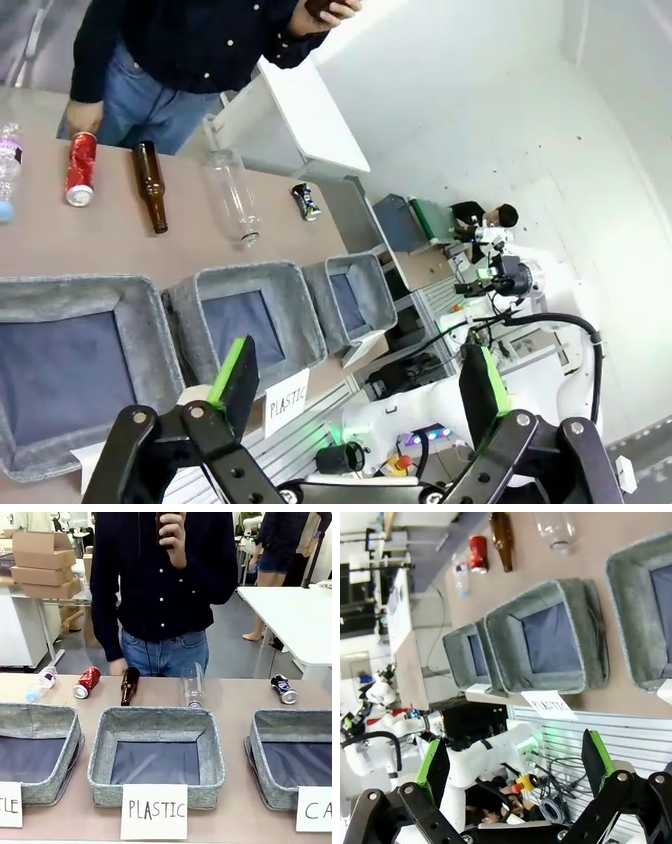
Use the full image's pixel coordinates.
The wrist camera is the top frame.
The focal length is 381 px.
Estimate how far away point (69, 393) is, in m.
0.404
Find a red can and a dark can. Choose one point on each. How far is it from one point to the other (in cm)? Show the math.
Red can: pixel (80, 169), depth ≈ 52.1 cm
Dark can: pixel (306, 200), depth ≈ 110.2 cm
Offset across the image ≈ 33.7 cm
Depth offset = 110.2 − 52.1 = 58.1 cm
Straight-line distance = √(offset across the image² + depth offset²) = √(33.7² + 58.1²) = 67.2 cm
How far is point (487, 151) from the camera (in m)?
3.445
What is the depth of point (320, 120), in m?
1.641
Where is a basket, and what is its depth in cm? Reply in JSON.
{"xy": [381, 288], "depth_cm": 110.3}
